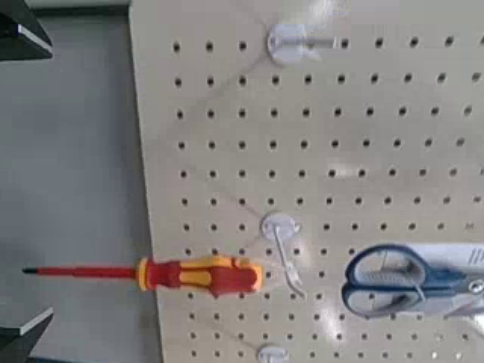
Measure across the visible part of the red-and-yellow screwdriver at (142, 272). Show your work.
Physical size ≈ 2.4 cm
Endpoints: (142, 259), (142, 289)
Size in pixels = 289 − 259 = 30 px
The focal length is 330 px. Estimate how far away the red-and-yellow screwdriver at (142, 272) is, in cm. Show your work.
Depth = focal length × physical size / size in pixels = 330 × 2.4 / 30 = 26.4 cm
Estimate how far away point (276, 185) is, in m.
0.323
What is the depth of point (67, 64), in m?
0.320
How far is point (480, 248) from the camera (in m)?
0.245
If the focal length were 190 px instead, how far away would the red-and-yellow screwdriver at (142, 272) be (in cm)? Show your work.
Depth = focal length × physical size / size in pixels = 190 × 2.4 / 30 = 15.2 cm
